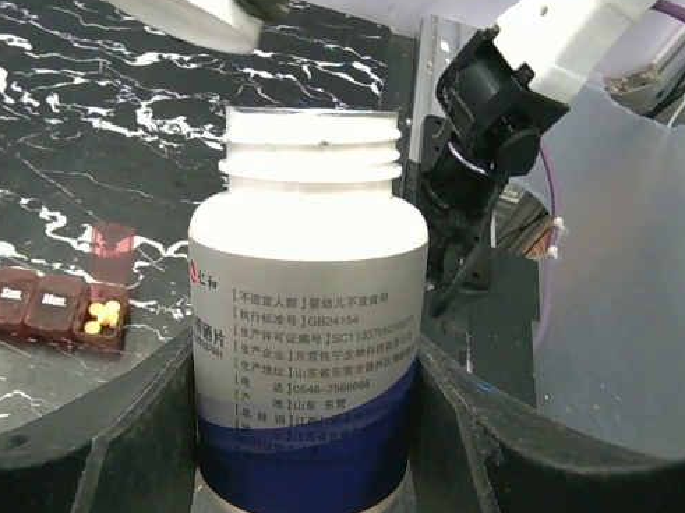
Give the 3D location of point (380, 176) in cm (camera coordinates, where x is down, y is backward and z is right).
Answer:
(-1.5, -10.1, 0.7)

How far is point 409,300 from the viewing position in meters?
0.11

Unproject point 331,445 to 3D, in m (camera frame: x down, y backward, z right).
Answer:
(0.037, -0.104, -0.002)

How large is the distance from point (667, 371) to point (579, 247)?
0.428ft

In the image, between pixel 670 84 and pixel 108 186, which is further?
pixel 670 84

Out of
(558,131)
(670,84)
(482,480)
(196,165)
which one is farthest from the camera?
(670,84)

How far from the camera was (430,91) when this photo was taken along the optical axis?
612 millimetres

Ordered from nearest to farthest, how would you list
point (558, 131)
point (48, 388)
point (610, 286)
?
point (48, 388), point (610, 286), point (558, 131)

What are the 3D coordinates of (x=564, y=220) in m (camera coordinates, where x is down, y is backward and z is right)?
(-0.034, -0.544, 0.215)

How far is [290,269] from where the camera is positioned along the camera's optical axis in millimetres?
93

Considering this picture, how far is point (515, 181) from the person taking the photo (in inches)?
22.06

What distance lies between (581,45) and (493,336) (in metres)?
0.22

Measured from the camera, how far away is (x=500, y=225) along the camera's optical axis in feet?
1.72

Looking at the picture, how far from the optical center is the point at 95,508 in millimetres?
66

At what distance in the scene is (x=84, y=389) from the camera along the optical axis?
1.101 feet

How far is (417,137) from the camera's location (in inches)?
22.20

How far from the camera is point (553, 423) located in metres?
0.09

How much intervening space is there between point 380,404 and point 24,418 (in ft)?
0.98

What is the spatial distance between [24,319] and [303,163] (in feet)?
1.00

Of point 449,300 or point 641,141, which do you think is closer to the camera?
point 449,300

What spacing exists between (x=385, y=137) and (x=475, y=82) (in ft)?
1.09

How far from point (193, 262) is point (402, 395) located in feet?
0.17
